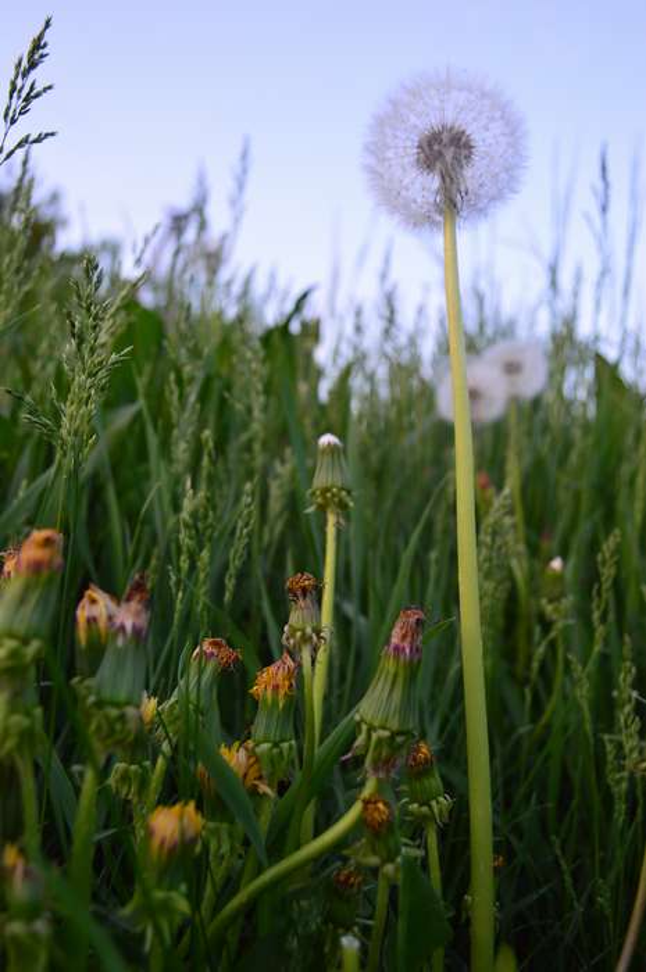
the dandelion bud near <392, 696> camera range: 319 mm
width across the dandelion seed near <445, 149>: 44 mm
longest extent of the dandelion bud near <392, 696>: 39 mm
